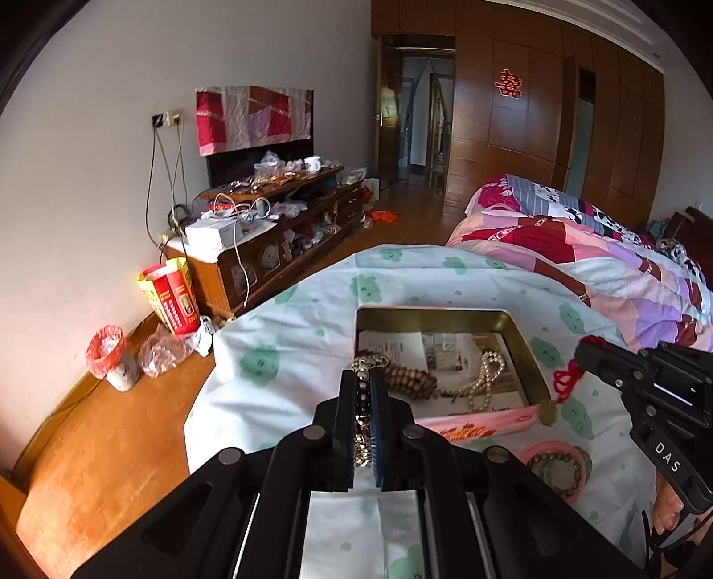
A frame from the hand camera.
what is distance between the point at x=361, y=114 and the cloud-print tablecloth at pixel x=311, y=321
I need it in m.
2.87 meters
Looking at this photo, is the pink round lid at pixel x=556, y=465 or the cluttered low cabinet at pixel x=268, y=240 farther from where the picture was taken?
the cluttered low cabinet
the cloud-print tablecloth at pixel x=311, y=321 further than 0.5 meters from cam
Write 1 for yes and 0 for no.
0
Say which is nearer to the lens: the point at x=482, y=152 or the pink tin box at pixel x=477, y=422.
the pink tin box at pixel x=477, y=422
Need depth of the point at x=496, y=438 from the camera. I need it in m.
0.23 meters
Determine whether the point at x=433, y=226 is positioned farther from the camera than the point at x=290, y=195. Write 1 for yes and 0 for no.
1
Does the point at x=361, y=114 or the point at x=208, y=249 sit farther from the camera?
the point at x=361, y=114
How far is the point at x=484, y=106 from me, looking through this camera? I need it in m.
2.08 meters
